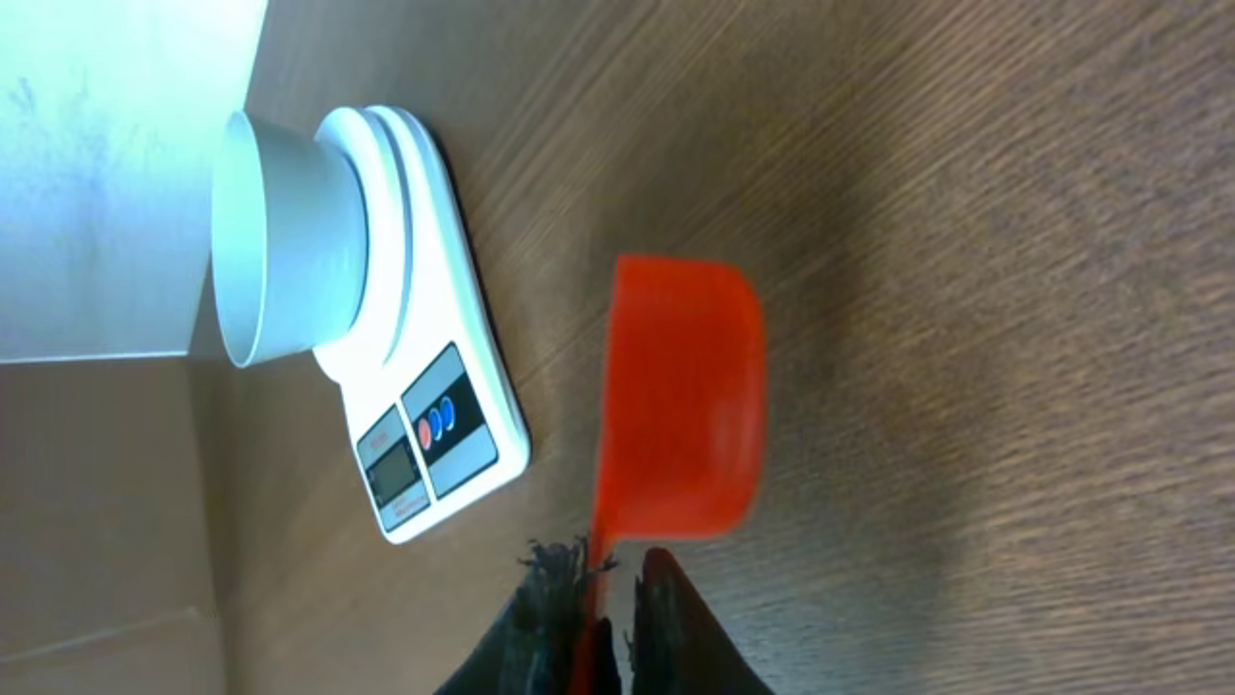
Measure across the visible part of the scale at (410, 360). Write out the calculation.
True size: about 20.0 cm
Edge pixels: (299, 136), (420, 531)
Size in pixels = sqrt((420 - 299)^2 + (531 - 136)^2) = 413 px
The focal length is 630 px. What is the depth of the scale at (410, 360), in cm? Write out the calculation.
Distance = focal length * true size / size in pixels = 630 * 20.0 / 413 = 30.5 cm
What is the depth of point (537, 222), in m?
0.257
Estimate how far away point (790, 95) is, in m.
0.167
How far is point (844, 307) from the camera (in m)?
0.158
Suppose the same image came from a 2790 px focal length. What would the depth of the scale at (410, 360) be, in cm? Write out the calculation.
Distance = focal length * true size / size in pixels = 2790 * 20.0 / 413 = 135.1 cm
